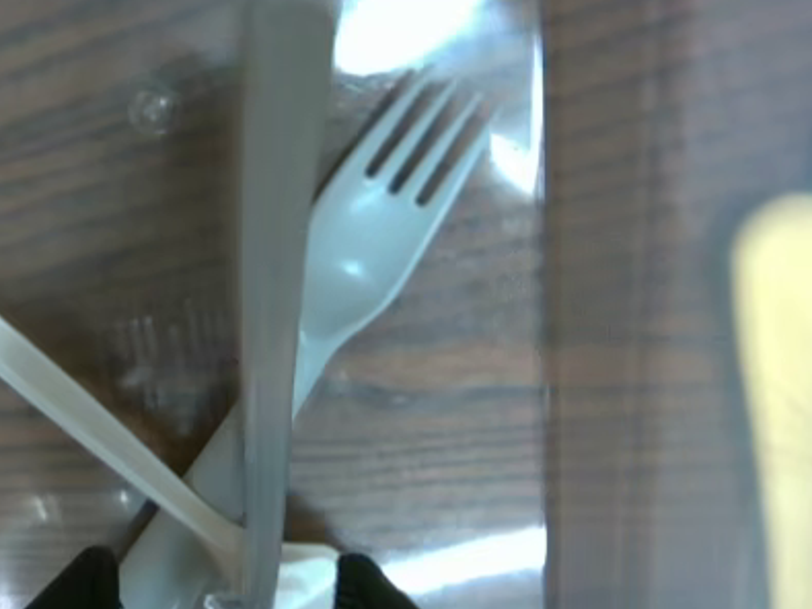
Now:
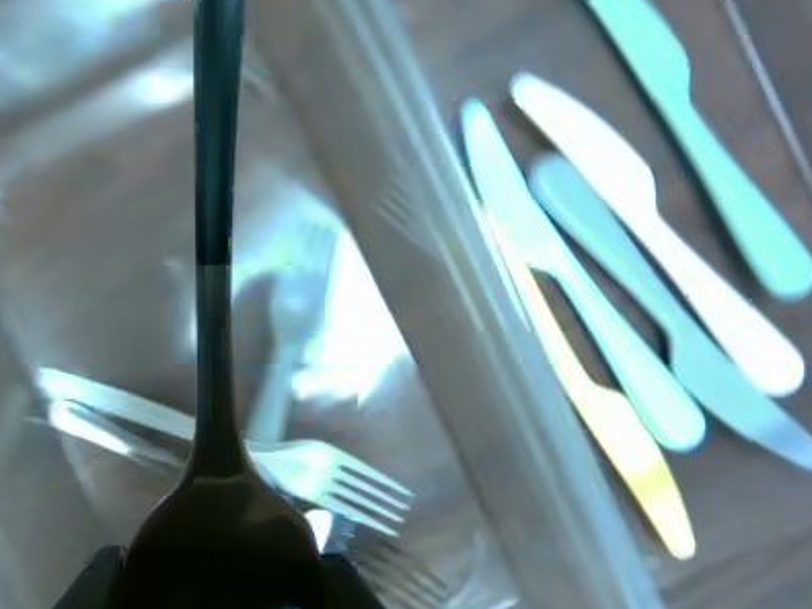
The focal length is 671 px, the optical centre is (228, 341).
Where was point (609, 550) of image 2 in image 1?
out of view
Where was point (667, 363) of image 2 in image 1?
out of view
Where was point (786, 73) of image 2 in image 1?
out of view
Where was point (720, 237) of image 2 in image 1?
out of view
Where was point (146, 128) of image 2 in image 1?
out of view
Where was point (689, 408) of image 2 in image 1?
out of view
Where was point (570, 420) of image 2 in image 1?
[754, 608]
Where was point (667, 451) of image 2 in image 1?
out of view
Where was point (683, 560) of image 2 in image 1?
out of view
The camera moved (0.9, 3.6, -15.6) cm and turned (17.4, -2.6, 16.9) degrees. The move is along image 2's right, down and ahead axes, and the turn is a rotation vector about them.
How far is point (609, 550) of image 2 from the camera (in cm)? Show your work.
In image 1: out of view, so can't triangulate
Estimated depth ~ 29.6 cm
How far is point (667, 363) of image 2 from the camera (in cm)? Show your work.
In image 1: out of view, so can't triangulate
Estimated depth ~ 28.7 cm
